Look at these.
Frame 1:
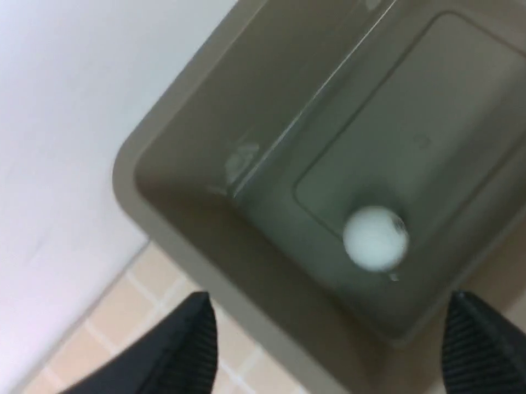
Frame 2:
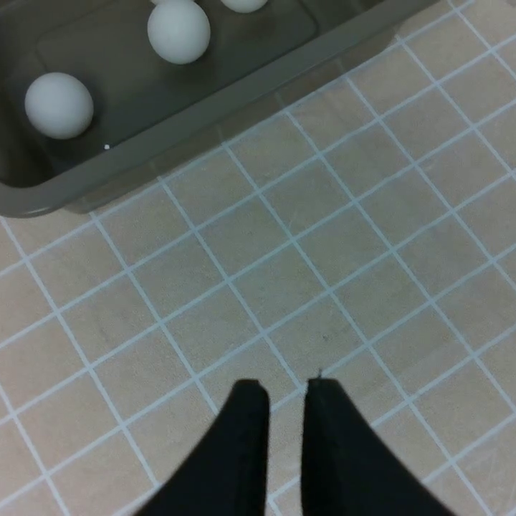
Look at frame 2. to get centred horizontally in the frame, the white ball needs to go right.
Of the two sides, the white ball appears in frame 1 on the right.
